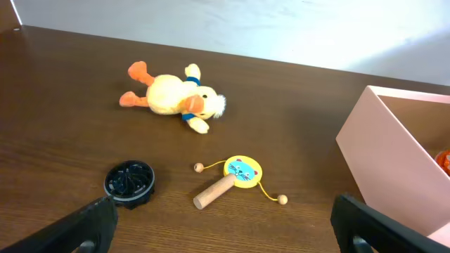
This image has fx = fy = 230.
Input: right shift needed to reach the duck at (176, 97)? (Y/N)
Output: N.
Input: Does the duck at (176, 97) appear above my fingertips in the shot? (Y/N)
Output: Y.
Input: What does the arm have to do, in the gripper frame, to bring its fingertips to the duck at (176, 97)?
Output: Left by 2.9 inches, down by 1.5 inches and forward by 9.9 inches.
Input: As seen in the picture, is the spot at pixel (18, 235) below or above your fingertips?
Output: Below.
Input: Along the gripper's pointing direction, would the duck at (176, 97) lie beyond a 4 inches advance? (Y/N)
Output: Y.
